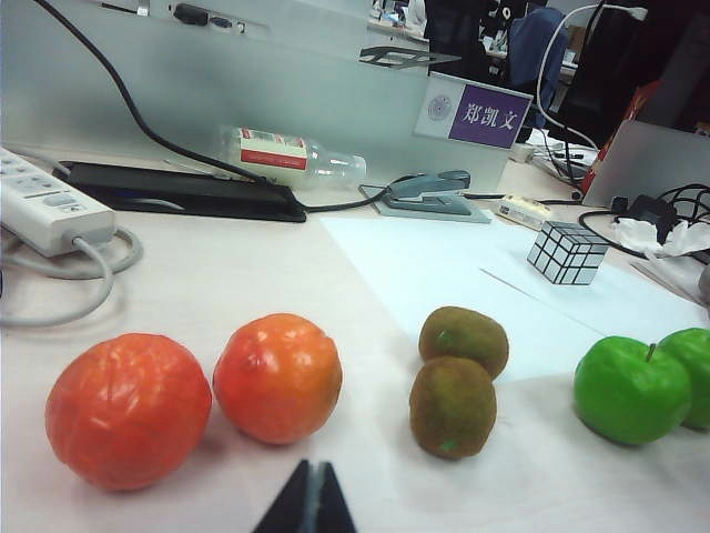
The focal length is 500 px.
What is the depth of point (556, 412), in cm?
40.6
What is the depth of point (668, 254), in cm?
78.3
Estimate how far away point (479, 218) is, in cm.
74.2
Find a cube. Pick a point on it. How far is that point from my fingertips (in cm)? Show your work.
Where the fingertips would meet: at (315, 469), depth: about 9.5 cm
Cube: at (568, 252), depth: about 59.8 cm
Ahead = object depth - fingertip depth = 59.8 - 9.5 = 50.3 cm
Right of the fingertips: about 25.1 cm
Down from the fingertips: about -5.6 cm
Straight-line distance = sqrt(ahead^2 + right^2 + down^2) = sqrt(50.3^2 + 25.1^2 + (-5.6)^2) = 56.5 cm
